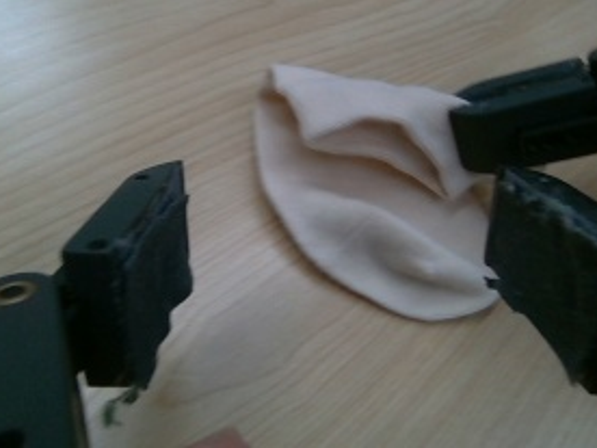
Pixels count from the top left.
**Find the true width of the cloth. No need to be exact. Tell me briefly.**
Approximately 71 millimeters.

